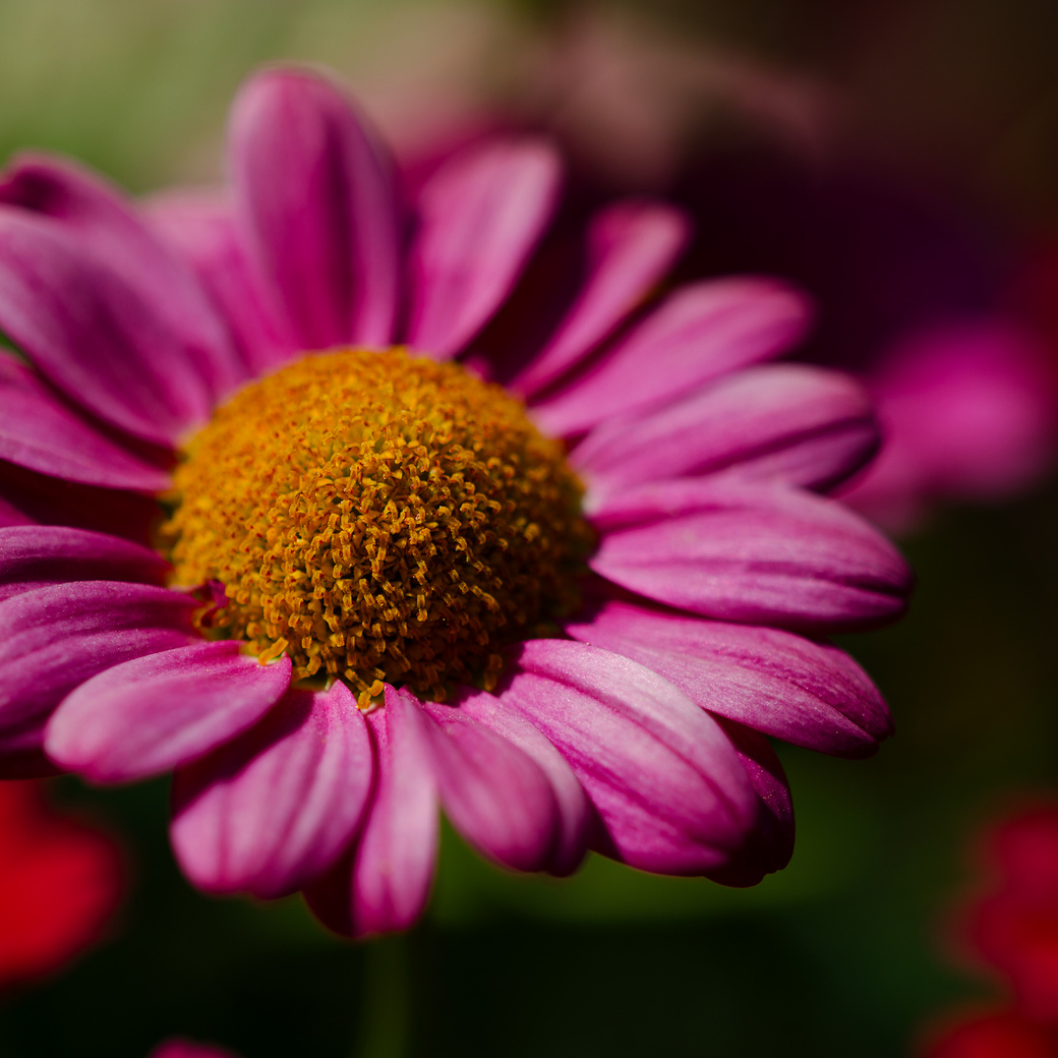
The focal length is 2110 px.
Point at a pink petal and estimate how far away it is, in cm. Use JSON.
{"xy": [751, 677], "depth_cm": 9.4}
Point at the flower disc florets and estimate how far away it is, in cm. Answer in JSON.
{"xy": [377, 522], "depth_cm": 9.8}
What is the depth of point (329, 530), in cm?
9.8
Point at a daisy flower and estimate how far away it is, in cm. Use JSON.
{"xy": [378, 517], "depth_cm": 9.8}
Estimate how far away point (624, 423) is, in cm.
11.0
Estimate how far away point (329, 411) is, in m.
0.101
